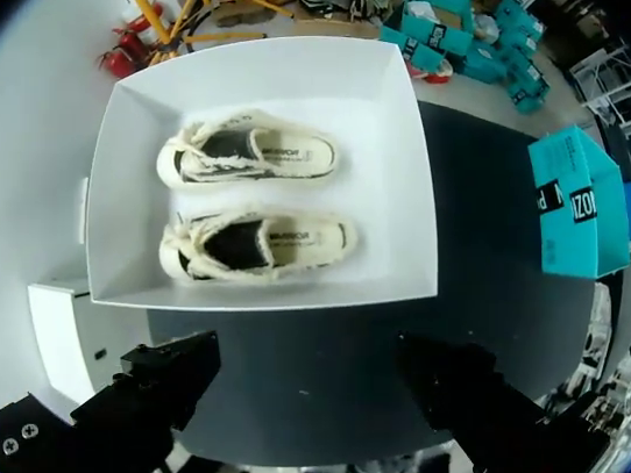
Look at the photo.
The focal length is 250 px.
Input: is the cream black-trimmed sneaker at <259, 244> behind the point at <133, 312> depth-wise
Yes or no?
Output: no
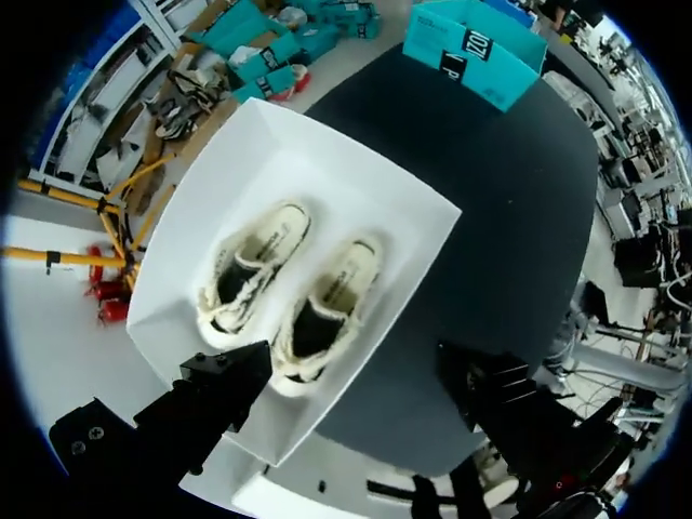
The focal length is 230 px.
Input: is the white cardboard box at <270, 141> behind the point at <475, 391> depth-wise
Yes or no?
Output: yes
